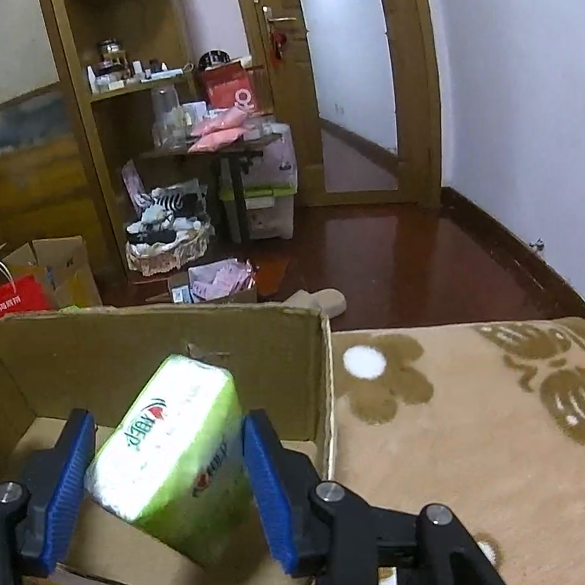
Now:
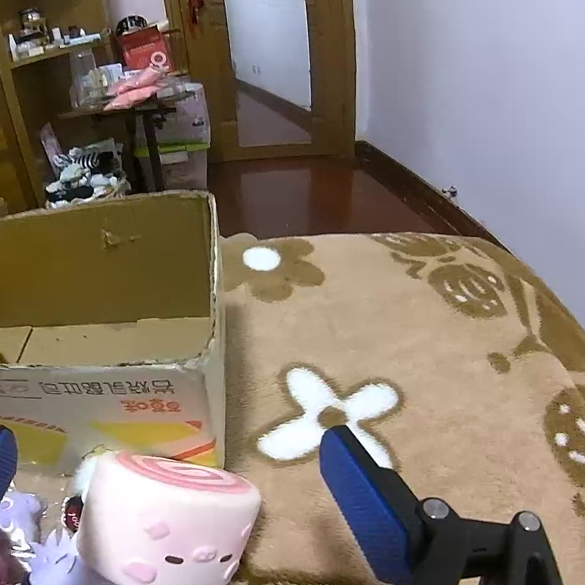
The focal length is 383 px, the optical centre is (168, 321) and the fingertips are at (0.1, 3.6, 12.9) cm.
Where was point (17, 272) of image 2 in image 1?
[83, 370]
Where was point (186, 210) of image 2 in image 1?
[290, 329]
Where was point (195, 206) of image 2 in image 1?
[303, 325]
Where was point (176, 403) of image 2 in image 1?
out of view
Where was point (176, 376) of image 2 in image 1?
out of view
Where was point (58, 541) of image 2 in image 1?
out of view
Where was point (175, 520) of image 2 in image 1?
out of view
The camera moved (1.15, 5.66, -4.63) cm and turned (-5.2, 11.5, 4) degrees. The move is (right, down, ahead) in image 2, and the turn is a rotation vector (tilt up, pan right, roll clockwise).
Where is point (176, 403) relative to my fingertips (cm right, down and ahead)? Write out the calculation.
Same point in image 1: out of view, so can't triangulate
Estimated depth: about 15.3 cm
Right of the camera = (x - centre x) * depth / focal length = (176 - 168) * 15.3 / 383 = 0.3 cm
Down from the camera = (y - centre y) * depth / focal length = (403 - 321) * 15.3 / 383 = 3.3 cm
Offset = (right, down, depth) - fingertips = (0.3, 3.3, 15.3) - (0.1, 3.6, 12.9) = (0.2, -0.3, 2.4) cm
Would the fingertips close on that exact spot? no
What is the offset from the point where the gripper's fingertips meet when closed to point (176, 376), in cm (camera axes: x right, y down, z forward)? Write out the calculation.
Same point in image 1: out of view, so can't triangulate
Estimated depth: about 14.0 cm
Right of the camera = (x - centre x) * depth / focal length = (176 - 168) * 14.0 / 383 = 0.3 cm
Down from the camera = (y - centre y) * depth / focal length = (376 - 321) * 14.0 / 383 = 2.0 cm
Offset = (right, down, depth) - fingertips = (0.3, 2.0, 14.0) - (0.1, 3.6, 12.9) = (0.2, -1.6, 1.1) cm
Would the fingertips close on that exact spot? maybe
